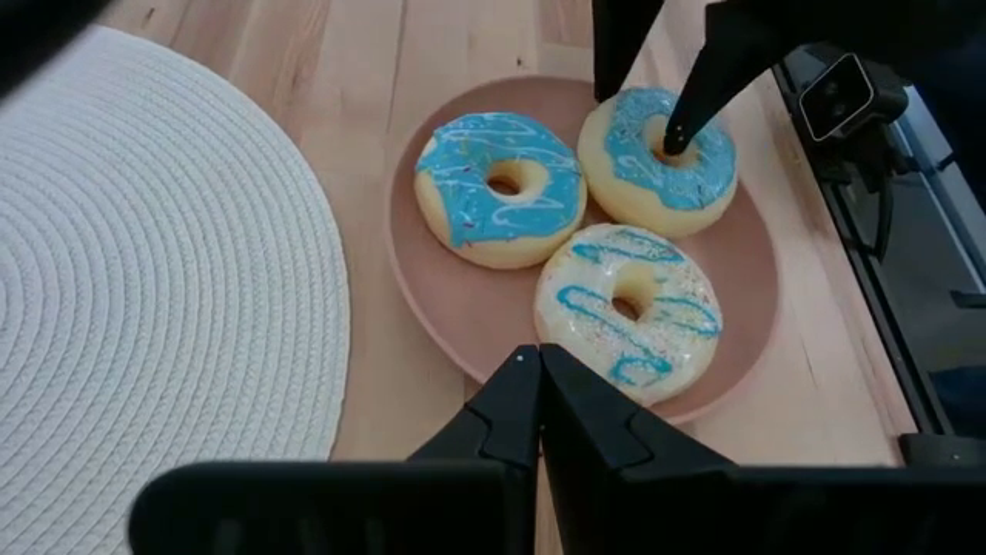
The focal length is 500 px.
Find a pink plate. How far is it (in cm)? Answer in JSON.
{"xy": [470, 301], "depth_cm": 22.3}
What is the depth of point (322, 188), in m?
0.244
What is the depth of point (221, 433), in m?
0.185
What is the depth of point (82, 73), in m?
0.247
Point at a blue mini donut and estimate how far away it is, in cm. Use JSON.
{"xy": [501, 230], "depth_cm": 21.9}
